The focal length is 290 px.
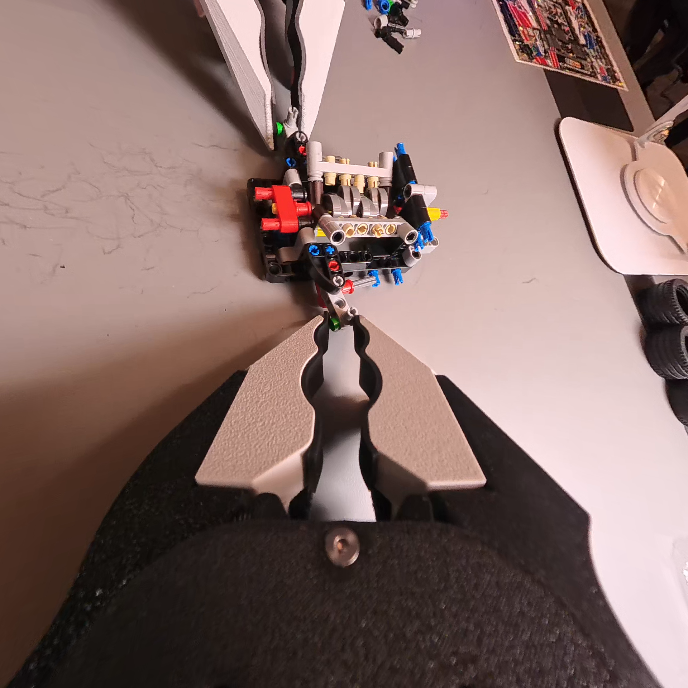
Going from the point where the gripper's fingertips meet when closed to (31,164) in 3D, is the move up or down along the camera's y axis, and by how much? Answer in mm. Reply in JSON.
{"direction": "up", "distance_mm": 64}

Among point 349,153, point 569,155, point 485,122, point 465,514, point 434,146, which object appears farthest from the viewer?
point 569,155

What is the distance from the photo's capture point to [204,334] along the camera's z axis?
134mm

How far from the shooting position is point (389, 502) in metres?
0.144

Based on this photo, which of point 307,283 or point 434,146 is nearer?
point 307,283

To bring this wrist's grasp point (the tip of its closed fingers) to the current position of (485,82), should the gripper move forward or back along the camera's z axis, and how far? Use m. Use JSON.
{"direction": "forward", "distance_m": 0.106}

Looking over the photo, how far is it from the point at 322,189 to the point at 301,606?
15.0cm

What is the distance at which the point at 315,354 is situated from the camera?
0.339 feet

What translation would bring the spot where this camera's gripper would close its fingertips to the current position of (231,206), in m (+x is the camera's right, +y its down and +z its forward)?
(-0.060, -0.059, 0.000)

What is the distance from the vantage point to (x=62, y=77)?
13.9 cm

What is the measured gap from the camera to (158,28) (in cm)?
16.2

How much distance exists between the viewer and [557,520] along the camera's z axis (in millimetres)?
57

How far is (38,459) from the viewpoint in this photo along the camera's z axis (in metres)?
0.106

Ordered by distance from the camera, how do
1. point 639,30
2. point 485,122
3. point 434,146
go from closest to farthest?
point 434,146 < point 485,122 < point 639,30

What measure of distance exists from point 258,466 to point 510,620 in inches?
2.03

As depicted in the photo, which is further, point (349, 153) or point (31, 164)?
point (349, 153)

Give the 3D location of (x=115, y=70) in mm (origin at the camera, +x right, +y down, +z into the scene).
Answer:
(-117, -141, 148)

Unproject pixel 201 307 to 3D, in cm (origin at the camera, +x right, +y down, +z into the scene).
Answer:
(-6.7, -1.7, 13.7)

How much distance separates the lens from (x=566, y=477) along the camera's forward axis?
18.7 cm

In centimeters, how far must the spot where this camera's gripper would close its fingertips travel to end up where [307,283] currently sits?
2.8

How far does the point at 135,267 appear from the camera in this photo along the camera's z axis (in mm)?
131

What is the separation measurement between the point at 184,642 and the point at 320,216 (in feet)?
0.448

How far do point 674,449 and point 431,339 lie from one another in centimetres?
23.3

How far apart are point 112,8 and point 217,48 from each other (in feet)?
0.171

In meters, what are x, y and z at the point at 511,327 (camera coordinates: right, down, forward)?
(0.117, -0.012, 0.201)

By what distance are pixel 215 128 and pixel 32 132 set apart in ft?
0.260

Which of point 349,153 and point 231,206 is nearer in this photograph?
point 231,206
